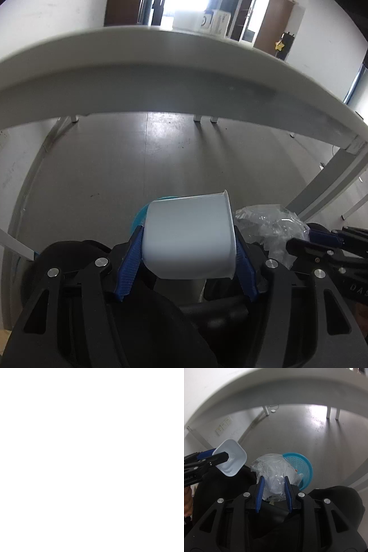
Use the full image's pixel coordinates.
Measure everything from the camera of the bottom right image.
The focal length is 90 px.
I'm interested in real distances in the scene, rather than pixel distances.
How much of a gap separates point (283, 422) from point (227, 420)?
28.70 inches

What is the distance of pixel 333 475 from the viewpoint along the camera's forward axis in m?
0.604

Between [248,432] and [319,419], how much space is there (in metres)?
1.033

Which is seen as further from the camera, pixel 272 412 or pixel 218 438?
pixel 272 412

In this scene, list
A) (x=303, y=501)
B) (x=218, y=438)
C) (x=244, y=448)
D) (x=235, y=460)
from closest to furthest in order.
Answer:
(x=303, y=501) < (x=235, y=460) < (x=218, y=438) < (x=244, y=448)

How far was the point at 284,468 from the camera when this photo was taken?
0.130 metres

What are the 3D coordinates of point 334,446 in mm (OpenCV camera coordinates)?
(601, -131, 745)

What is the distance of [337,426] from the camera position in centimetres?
87.8

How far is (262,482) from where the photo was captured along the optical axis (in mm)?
109

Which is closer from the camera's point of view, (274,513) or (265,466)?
(265,466)

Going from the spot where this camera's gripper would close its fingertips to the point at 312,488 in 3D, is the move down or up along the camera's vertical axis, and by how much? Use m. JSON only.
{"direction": "down", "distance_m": 0.186}

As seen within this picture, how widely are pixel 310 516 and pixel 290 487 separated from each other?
1.90 inches

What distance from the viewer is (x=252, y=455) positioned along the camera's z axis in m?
0.929

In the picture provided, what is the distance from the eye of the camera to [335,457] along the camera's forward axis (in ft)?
2.243

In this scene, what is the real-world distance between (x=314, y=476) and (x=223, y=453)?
67.4cm

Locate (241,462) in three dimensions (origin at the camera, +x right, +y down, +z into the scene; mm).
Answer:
(-69, 5, 163)

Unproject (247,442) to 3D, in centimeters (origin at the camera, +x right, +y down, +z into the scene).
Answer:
(-35.9, -22.0, 106.5)

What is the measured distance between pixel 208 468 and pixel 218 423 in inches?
34.94

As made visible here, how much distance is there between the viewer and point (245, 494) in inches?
3.19

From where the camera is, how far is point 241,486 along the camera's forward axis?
0.897 ft

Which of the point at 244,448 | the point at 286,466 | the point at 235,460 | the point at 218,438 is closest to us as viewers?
the point at 286,466

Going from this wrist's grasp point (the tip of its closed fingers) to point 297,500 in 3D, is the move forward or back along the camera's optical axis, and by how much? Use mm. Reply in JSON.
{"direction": "back", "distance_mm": 51}

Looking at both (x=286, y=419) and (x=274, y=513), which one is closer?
(x=274, y=513)

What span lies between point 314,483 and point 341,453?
427 mm

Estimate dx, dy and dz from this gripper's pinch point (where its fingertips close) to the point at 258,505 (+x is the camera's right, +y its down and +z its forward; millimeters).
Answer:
(-16, 10, -55)

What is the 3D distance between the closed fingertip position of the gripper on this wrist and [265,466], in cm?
2.8

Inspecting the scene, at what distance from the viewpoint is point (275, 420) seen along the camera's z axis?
1.197m
